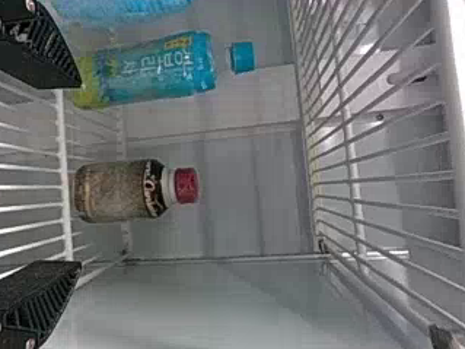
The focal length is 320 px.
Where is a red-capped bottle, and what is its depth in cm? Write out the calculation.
Position in the image: (120, 190)
Opposite edges: (74, 194), (199, 185)
Span in pixels = sqrt((199 - 74)^2 + (194 - 185)^2) = 125 px
Physical span: about 13.2 cm
Distance = focal length * physical span / span in pixels = 320 * 13.2 / 125 = 33.8 cm
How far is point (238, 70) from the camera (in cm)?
33.3
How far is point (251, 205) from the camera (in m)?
0.484
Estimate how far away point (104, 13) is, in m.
0.209
